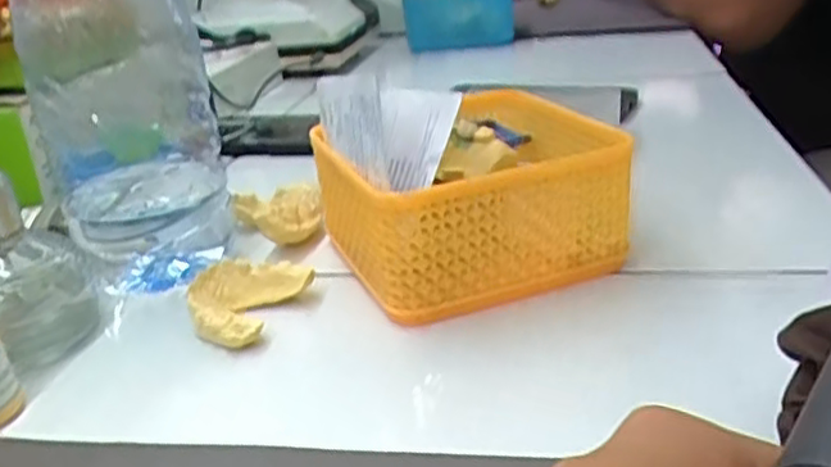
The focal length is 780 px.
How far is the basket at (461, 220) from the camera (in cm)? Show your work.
Edges: (322, 202), (629, 202)
True size ≈ 16.1 cm
Size in the image = 629 - 322 = 307 px
Distance from the camera = focal length × true size / size in the image = 780 × 16.1 / 307 = 40.9 cm
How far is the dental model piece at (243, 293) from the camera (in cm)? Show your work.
Edges: (187, 288), (306, 288)
True size ≈ 5.6 cm
Size in the image = 306 - 187 = 119 px
Distance from the camera = focal length × true size / size in the image = 780 × 5.6 / 119 = 36.7 cm
